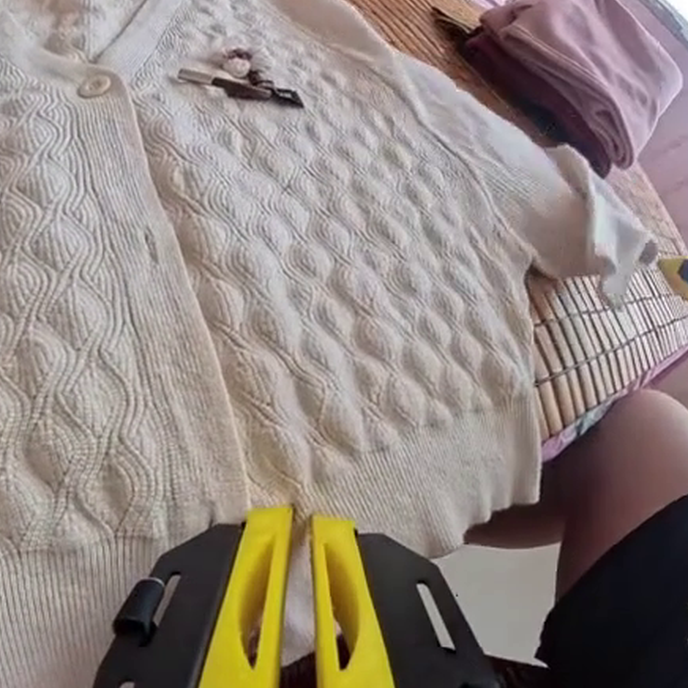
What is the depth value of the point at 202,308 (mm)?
Approx. 178 millimetres
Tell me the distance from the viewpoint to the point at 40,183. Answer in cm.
Approx. 16.6 centimetres
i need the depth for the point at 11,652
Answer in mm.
Approx. 91 millimetres
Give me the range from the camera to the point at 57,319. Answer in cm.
Approx. 14.2 centimetres
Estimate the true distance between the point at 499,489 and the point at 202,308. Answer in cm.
Approx. 18.3 centimetres
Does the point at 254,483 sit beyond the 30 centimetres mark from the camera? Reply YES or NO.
NO
